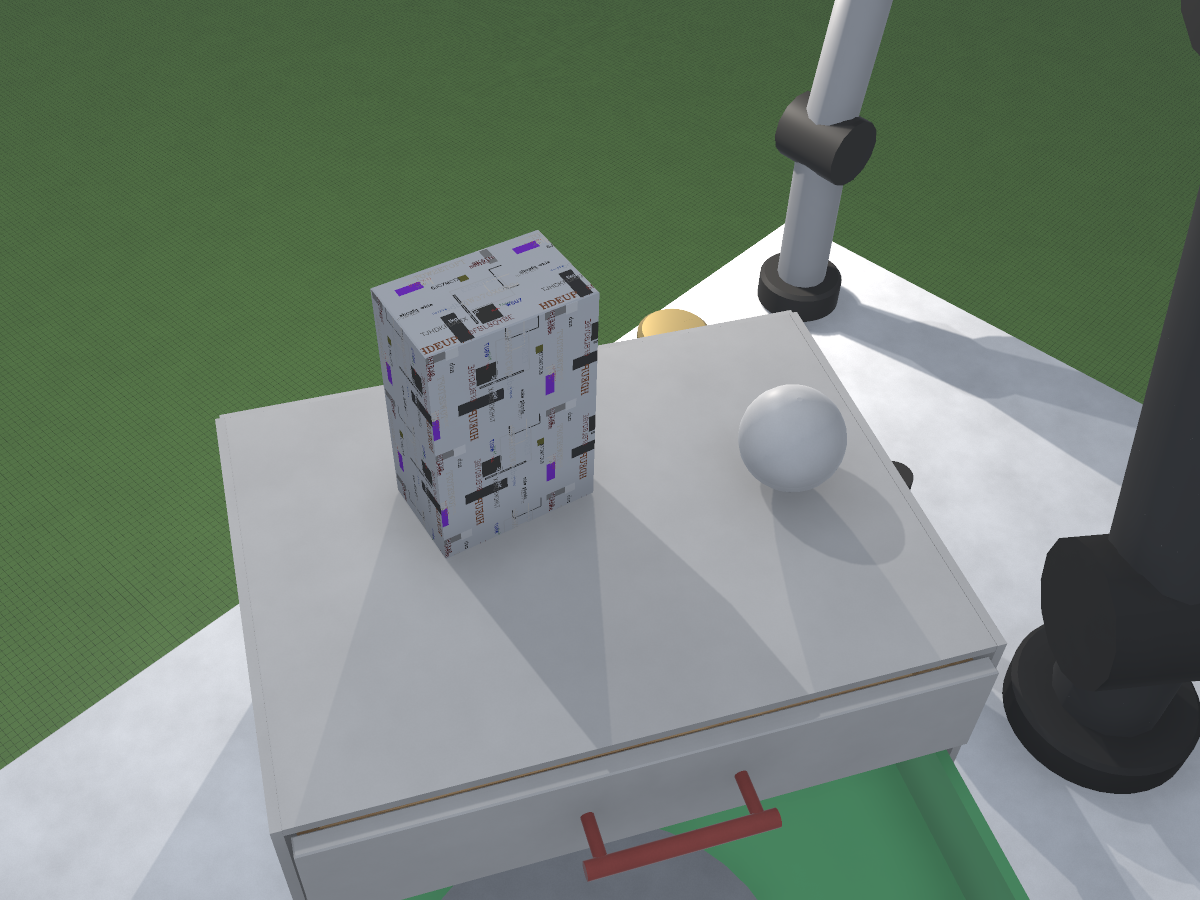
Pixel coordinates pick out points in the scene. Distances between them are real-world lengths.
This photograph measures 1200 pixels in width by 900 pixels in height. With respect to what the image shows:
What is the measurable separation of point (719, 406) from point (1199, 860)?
0.489 m

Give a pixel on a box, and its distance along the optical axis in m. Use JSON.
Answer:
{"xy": [490, 388], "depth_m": 0.666}

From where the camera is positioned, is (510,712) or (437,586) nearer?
(510,712)

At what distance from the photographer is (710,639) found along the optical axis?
0.706 metres

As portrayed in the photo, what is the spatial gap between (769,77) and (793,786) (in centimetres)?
258.5

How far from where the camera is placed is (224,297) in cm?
241.9

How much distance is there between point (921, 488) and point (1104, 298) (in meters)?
1.543

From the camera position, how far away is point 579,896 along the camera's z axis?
77.3 cm

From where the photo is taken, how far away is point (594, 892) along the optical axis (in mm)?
774

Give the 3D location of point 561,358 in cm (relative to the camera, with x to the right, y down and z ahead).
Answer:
(-2.1, -5.0, 68.2)

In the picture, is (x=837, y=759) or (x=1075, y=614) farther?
(x=1075, y=614)

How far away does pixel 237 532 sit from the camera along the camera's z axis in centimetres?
75.1

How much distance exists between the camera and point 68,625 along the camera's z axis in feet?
6.164

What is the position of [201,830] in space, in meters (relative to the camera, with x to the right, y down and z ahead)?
(-0.289, 0.276, 0.905)

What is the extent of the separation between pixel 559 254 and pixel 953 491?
0.602m

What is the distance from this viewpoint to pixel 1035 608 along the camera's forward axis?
41.83 inches

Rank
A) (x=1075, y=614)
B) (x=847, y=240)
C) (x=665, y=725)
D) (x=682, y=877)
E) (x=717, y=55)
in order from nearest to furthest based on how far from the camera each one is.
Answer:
(x=665, y=725)
(x=682, y=877)
(x=1075, y=614)
(x=847, y=240)
(x=717, y=55)

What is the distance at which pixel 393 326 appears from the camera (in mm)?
652
